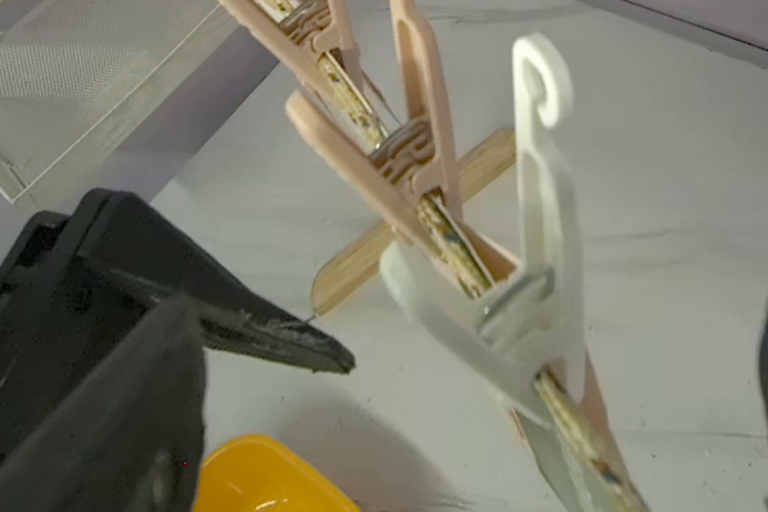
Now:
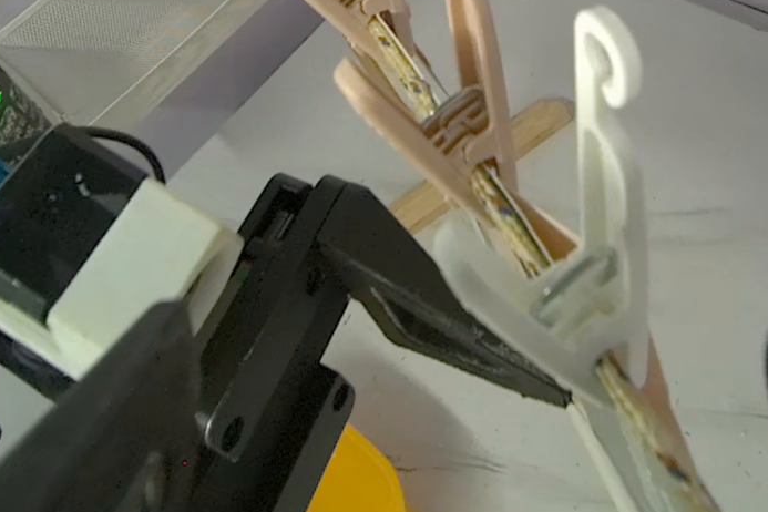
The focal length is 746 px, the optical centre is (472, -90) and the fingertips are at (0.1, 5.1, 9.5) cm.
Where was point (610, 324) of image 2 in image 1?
[547, 339]
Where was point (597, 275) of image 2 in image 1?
[535, 293]
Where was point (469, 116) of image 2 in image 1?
[416, 147]
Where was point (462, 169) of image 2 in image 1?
[409, 199]
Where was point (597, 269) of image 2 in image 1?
[535, 287]
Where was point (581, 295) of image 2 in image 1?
[520, 313]
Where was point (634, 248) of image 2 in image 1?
[570, 265]
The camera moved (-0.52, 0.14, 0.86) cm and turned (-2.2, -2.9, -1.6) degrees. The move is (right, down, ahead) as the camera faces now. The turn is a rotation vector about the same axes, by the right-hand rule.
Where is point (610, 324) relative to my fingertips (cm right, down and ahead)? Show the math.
Match in image 1: (547, 339)
Lens distortion: small
Corrected for the turn = (547, 339) rotated by (2.2, 2.9, 1.6) degrees = (572, 306)
Disparity in x = 572 - 610 = -38 px
Pixels from centre = 572 - 472 = 100 px
Depth = (focal length × move right - pixels from centre × move ahead) / disparity = (746 × (-0.52) - 100 × 0.86) / (-38) = (-387.92 - 86) / (-38) = -473.92 / (-38) = 12.5 cm
Right of the camera ≈ 2.3 cm
Down from the camera ≈ 6.5 cm
From the fingertips = (right, down, depth) - fingertips = (2.3, 6.5, 12.5) - (0.1, 5.1, 9.5) = (2.2, 1.4, 3.0) cm
Is that point where the fingertips would close? no
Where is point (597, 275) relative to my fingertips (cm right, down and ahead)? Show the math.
Match in image 1: (535, 293)
Lens distortion: small
Corrected for the turn = (535, 293) rotated by (2.2, 2.9, 1.6) degrees = (561, 261)
Disparity in x = 561 - 597 = -36 px
Pixels from centre = 561 - 472 = 89 px
Depth = (focal length × move right - pixels from centre × move ahead) / disparity = (746 × (-0.52) - 89 × 0.86) / (-36) = (-387.92 - 76.54) / (-36) = -464.46 / (-36) = 12.9 cm
Right of the camera ≈ 2.2 cm
Down from the camera ≈ 5.9 cm
From the fingertips = (right, down, depth) - fingertips = (2.2, 5.9, 12.9) - (0.1, 5.1, 9.5) = (2.1, 0.8, 3.4) cm
Is that point where the fingertips would close? no
